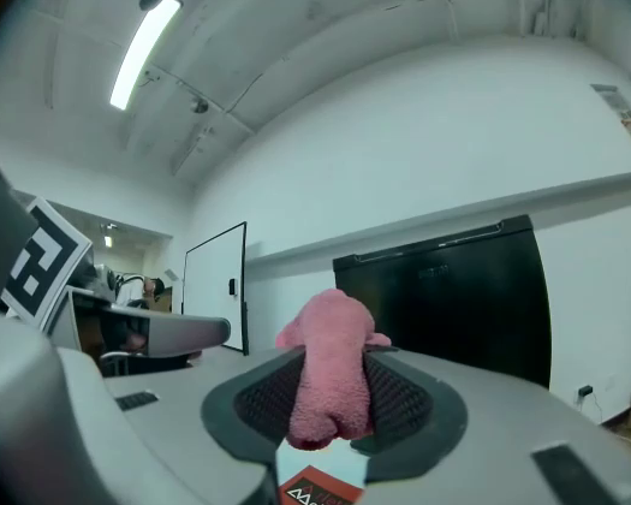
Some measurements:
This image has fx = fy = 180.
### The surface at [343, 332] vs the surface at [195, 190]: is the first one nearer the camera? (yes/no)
yes

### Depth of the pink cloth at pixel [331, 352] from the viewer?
0.088 m

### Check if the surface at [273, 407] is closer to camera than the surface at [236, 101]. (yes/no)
yes

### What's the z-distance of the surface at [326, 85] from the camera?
1.348 m

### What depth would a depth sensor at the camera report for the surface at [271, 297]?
1.381 m

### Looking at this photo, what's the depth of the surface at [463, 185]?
0.641 m

